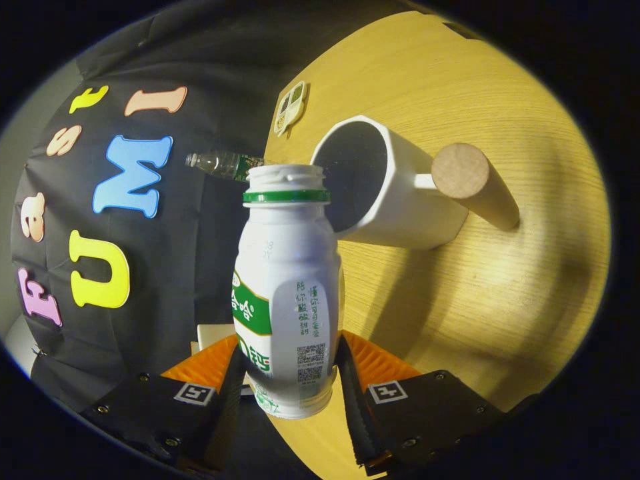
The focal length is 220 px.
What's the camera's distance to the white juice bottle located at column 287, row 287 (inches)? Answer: Looks like 3.2 inches.
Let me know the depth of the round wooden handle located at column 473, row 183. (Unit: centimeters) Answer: Somewhere near 4.8 centimeters.
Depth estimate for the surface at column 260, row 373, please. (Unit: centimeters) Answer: The depth is 9.3 centimeters.
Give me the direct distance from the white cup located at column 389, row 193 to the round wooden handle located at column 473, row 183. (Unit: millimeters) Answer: About 41 millimeters, straight-line.
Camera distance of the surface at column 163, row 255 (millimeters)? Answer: That's 587 millimeters.
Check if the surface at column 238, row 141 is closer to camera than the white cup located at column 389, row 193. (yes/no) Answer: No.
